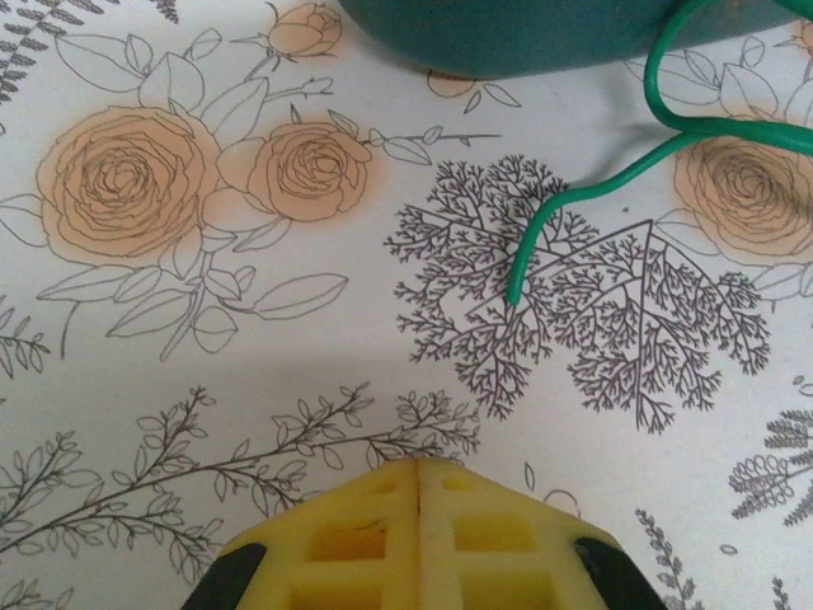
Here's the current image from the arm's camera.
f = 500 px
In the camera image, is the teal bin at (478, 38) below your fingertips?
No
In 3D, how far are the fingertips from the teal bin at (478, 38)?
About 9.2 centimeters
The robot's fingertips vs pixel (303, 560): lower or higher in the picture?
Higher
